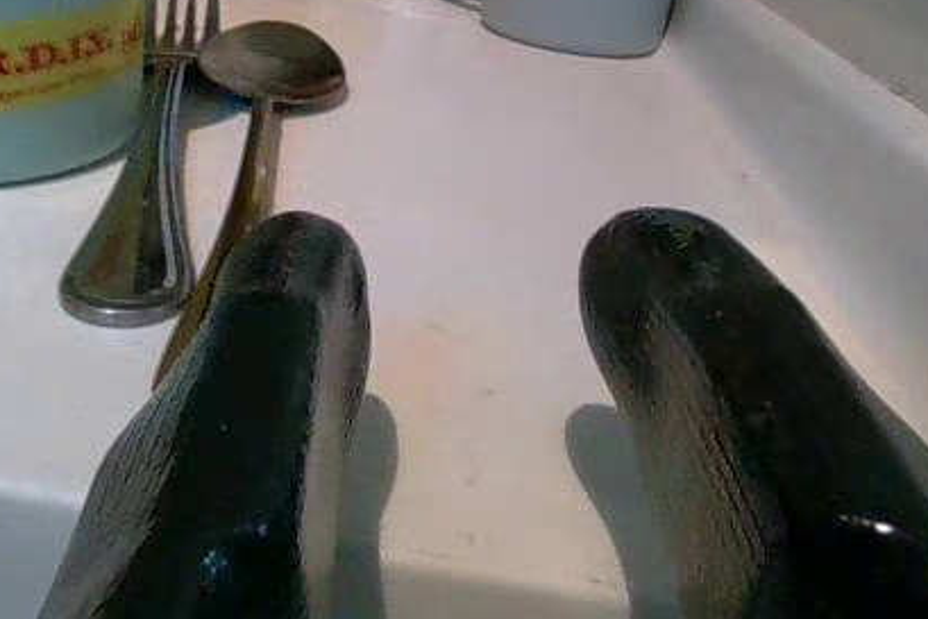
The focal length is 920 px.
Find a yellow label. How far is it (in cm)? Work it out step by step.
Pixel: (39, 60)
Endpoints: (45, 18), (62, 97)
Apparent size = √((62 - 45)² + (97 - 18)²) = 81 px
True size ≈ 1.6 cm
Distance = focal length · true size / apparent size = 920 · 1.6 / 81 = 18.2 cm
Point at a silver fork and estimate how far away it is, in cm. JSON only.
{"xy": [130, 270], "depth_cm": 15.1}
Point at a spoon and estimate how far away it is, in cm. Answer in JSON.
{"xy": [271, 64], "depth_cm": 25.6}
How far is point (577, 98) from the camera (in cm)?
30.0
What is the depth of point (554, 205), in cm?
21.0
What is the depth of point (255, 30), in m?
0.273
